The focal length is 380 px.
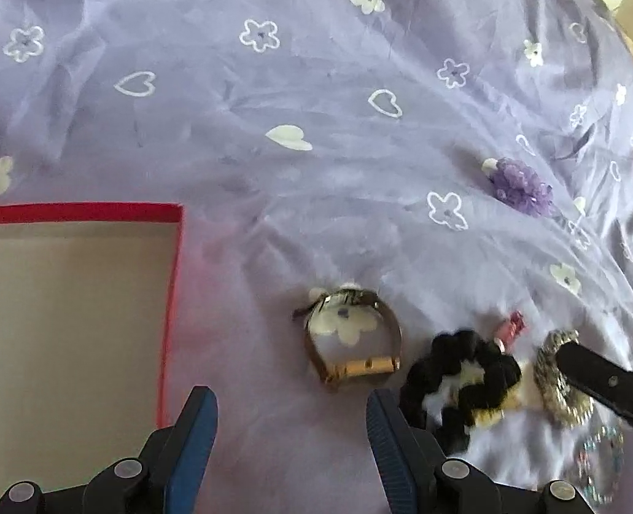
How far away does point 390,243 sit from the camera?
262mm

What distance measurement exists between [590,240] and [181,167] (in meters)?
0.493

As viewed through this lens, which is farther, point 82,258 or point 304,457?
point 82,258

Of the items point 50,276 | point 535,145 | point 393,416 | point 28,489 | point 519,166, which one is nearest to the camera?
point 28,489

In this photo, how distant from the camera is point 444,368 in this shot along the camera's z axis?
19.9 centimetres

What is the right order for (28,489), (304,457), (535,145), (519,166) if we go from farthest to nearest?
(535,145) → (519,166) → (304,457) → (28,489)

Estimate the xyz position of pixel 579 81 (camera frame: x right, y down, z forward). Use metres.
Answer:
(0.418, -0.291, 0.447)

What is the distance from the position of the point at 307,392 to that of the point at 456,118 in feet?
1.208

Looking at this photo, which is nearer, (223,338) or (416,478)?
(416,478)

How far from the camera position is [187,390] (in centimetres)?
17.0

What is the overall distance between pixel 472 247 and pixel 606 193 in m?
0.463

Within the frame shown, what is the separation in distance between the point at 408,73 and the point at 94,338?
42.6cm

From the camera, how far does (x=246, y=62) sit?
336 mm

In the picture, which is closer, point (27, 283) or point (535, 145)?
point (27, 283)

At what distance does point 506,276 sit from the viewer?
28.1 centimetres

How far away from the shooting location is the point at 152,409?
0.512 feet

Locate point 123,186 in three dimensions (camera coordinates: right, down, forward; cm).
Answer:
(-13.1, -5.1, 23.5)

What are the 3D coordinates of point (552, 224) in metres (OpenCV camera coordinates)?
(0.269, -0.044, 0.373)

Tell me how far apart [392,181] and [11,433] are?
312 mm

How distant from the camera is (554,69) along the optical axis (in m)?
0.432

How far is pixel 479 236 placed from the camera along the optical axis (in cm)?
30.0

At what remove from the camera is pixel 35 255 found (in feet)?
0.621
